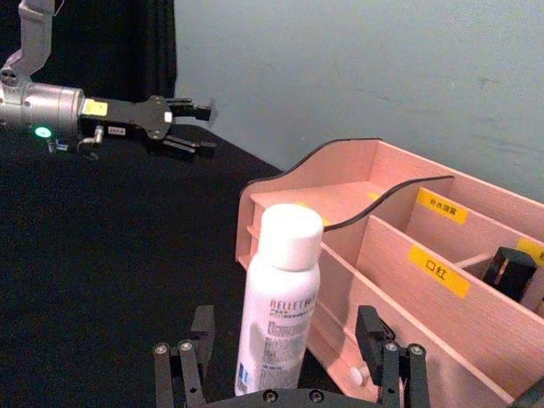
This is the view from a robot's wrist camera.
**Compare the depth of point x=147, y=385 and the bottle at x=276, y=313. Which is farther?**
Point x=147, y=385

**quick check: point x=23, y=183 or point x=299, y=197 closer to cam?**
Point x=299, y=197

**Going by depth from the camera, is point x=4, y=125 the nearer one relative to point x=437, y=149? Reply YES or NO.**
YES

